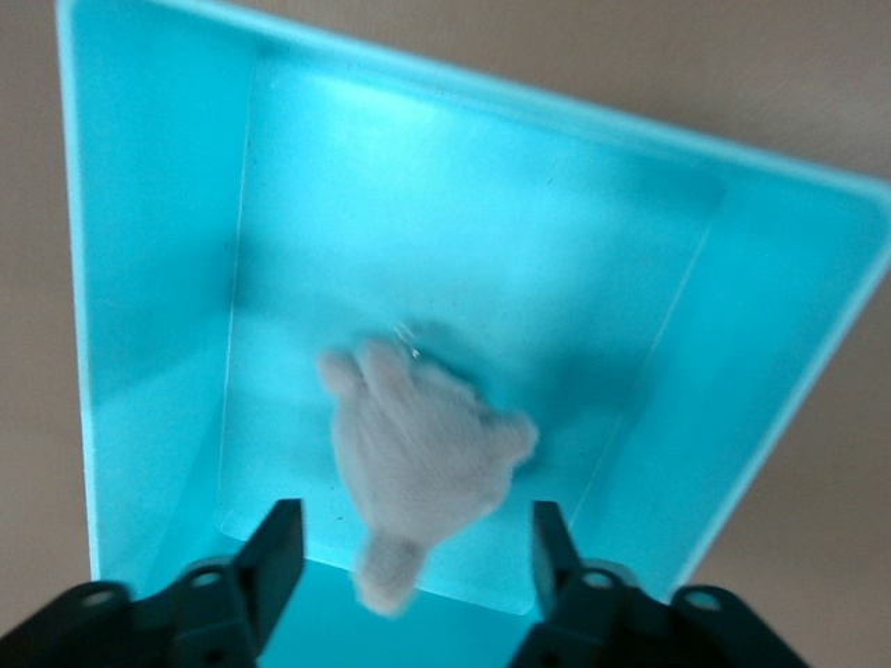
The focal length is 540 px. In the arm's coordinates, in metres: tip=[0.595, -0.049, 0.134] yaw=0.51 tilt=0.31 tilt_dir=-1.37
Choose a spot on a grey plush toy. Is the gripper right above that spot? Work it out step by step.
Grey plush toy: pixel (425, 452)
Where the gripper would land: (445, 401)
Gap right in the picture ≈ -0.008 m
Gap up in the picture ≈ -0.018 m
Picture right, in the arm's axes = (cos(yaw), sin(yaw)) = (cos(0.51), sin(0.51)) = (0.873, 0.488)
Picture up, in the arm's axes = (-sin(yaw), cos(yaw)) = (-0.488, 0.873)
Move = gap right · picture right + gap up · picture up = -0.008 · (0.873, 0.488) + (-0.018) · (-0.488, 0.873) = (0.002, -0.020) m
New position = tip + move = (0.595, -0.049) + (0.002, -0.020) = (0.597, -0.069) m
Length of the move = √(0.002² + (-0.020)²) = 0.02010 m
Lined up (within 0.02 m)? 0.02010 ≥ 0.02, so no
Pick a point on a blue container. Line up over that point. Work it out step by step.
Blue container: pixel (293, 191)
Where the gripper would land: (445, 401)
Gap right in the picture ≈ -0.075 m
Gap up in the picture ≈ 0.089 m
Picture right, in the arm's axes = (cos(yaw), sin(yaw)) = (cos(0.51), sin(0.51)) = (0.873, 0.488)
Picture up, in the arm's axes = (-sin(yaw), cos(yaw)) = (-0.488, 0.873)
Move = gap right · picture right + gap up · picture up = -0.075 · (0.873, 0.488) + 0.089 · (-0.488, 0.873) = (-0.109, 0.041) m
New position = tip + move = (0.595, -0.049) + (-0.109, 0.041) = (0.486, -0.008) m
Length of the move = √((-0.109)² + 0.041²) = 0.116 m
Already lined up (within 0.02 m)? 0.116 ≥ 0.02, so no
